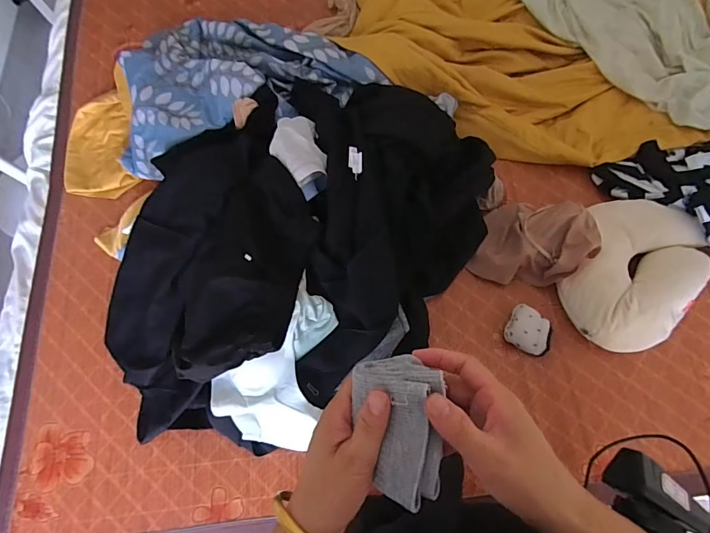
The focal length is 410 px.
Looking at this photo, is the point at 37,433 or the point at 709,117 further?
the point at 709,117

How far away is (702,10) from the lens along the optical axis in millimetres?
922

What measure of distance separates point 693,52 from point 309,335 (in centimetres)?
108.9

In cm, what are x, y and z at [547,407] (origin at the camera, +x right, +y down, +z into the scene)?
(35.1, 25.5, 73.0)

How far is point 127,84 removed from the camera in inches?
34.45

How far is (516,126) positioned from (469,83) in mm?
140

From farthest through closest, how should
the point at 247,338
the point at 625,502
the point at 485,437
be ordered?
the point at 247,338 > the point at 625,502 > the point at 485,437

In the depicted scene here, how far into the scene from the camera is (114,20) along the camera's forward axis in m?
1.048

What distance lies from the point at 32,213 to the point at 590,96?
4.172 ft

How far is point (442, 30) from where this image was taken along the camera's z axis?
0.917 metres

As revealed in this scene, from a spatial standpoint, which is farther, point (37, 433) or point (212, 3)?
point (212, 3)

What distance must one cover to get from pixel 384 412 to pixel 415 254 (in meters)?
0.493

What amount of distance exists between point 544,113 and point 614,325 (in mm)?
508

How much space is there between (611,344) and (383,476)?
611mm

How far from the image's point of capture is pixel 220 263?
0.646 meters

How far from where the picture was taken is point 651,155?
85.0cm

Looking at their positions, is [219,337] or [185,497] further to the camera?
[185,497]

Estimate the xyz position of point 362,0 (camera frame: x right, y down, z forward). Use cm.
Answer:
(1.9, -65.0, 98.4)

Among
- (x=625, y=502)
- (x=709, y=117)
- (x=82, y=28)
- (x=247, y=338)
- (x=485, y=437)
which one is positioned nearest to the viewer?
(x=485, y=437)

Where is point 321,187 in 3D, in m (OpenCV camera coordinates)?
(-0.057, -0.140, 0.721)

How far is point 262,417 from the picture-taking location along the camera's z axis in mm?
720

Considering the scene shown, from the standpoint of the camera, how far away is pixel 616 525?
24.8 cm

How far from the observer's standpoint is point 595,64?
903mm
